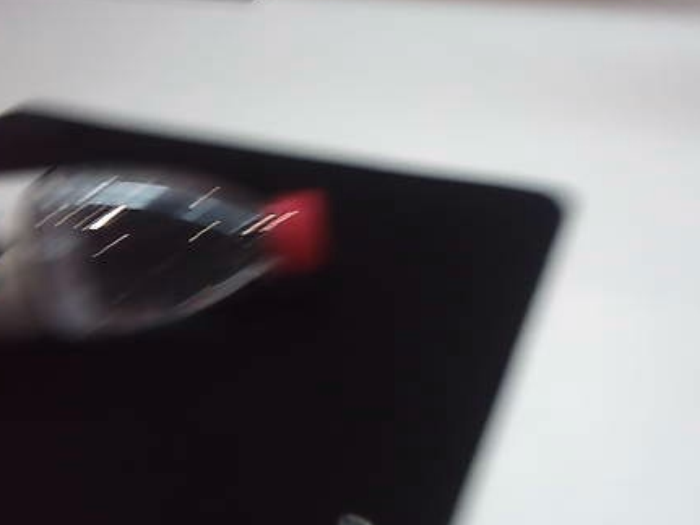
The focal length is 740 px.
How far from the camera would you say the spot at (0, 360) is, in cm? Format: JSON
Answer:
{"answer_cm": 29.3}
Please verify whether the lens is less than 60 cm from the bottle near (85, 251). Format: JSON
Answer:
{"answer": true}
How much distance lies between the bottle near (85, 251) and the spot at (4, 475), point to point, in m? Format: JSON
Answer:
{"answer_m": 0.078}
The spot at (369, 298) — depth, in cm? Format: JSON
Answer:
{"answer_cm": 30.6}
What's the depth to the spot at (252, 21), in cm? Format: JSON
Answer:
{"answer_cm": 60.7}
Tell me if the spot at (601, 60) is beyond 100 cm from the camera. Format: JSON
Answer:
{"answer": false}
